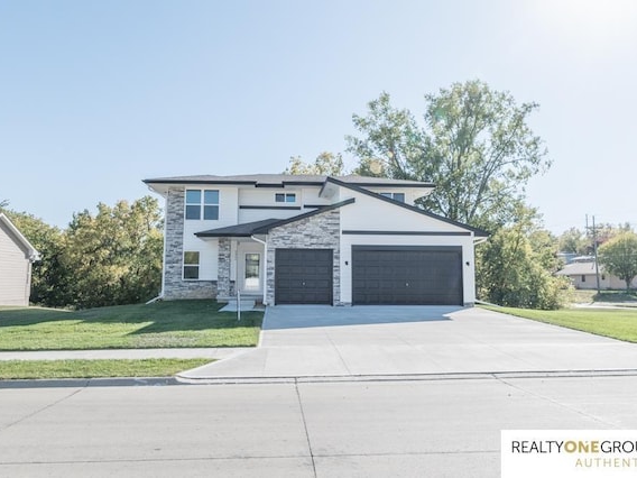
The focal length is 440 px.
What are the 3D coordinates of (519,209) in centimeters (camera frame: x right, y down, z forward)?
(1531, -226, 3381)

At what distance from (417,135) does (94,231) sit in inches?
1022

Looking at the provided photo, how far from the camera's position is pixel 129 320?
14639 millimetres

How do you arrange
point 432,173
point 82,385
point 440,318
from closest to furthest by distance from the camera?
point 82,385 → point 440,318 → point 432,173

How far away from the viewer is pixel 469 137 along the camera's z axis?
35.8 metres

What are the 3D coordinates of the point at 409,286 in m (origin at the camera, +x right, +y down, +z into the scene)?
(3.96, 2.07, 19.15)

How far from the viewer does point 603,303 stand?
43540 millimetres

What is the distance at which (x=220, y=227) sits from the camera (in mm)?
22176

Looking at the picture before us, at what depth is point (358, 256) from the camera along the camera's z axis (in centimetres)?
1897

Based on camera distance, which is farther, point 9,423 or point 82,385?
point 82,385

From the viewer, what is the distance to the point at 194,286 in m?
22.0

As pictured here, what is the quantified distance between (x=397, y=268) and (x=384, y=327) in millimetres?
5895

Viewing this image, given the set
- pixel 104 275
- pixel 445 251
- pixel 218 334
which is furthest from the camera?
pixel 104 275

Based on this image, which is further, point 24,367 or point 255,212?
point 255,212

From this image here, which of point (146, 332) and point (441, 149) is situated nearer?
point (146, 332)

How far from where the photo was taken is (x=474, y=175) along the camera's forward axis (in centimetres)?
3520

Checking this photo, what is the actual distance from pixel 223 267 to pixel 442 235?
1025cm

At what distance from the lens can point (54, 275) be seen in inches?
1268

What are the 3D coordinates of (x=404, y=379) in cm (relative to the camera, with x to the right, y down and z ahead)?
(154, 253, 794)

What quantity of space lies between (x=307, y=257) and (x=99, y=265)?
1855 cm

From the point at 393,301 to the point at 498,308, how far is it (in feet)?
15.3

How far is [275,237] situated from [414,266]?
6.15 m

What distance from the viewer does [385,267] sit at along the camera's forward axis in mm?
19080
